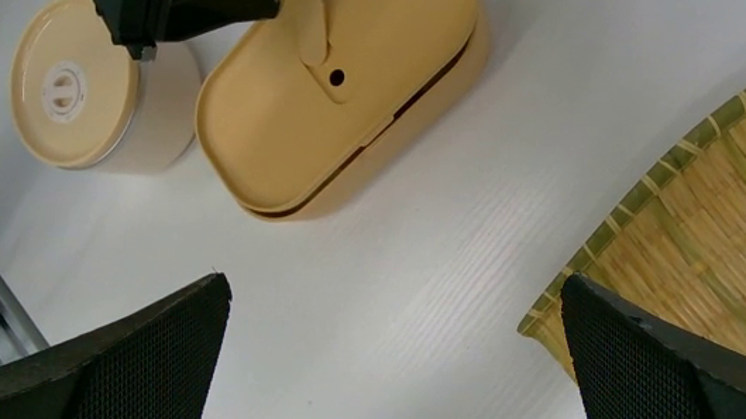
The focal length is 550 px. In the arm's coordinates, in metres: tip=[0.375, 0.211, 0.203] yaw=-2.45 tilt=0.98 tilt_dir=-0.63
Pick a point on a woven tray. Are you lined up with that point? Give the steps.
Woven tray: pixel (731, 241)
Spot straight below the gripper: (507, 261)
Offset right in the image ≈ 0.115 m
Offset up in the image ≈ 0.012 m
Image right, in the arm's axes = (cos(yaw), sin(yaw)) = (cos(-2.45), sin(-2.45)) = (-0.770, -0.638)
Image up, in the arm's axes = (-sin(yaw), cos(yaw)) = (0.638, -0.770)
Move = offset right × image right + offset up × image up = 0.115 × (-0.770, -0.638) + 0.012 × (0.638, -0.770) = (-0.081, -0.083) m
New position = tip + move = (0.375, 0.211) + (-0.081, -0.083) = (0.294, 0.128) m
Length of the move = √((-0.081)² + (-0.083)²) = 0.116 m
Lined up (within 0.02 m)? 0.116 ≥ 0.02, so no
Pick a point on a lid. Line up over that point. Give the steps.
Lid: pixel (75, 79)
Spot straight below the gripper: (507, 261)
Offset right in the image ≈ -0.276 m
Offset up in the image ≈ 0.118 m
Image right, in the arm's axes = (cos(yaw), sin(yaw)) = (cos(-2.45), sin(-2.45)) = (-0.770, -0.638)
Image up, in the arm's axes = (-sin(yaw), cos(yaw)) = (0.638, -0.770)
Move = offset right × image right + offset up × image up = -0.276 × (-0.770, -0.638) + 0.118 × (0.638, -0.770) = (0.288, 0.085) m
New position = tip + move = (0.375, 0.211) + (0.288, 0.085) = (0.663, 0.296) m
Length of the move = √(0.288² + 0.085²) = 0.300 m
Lined up to begin with (within 0.02 m)? 0.300 ≥ 0.02, so no
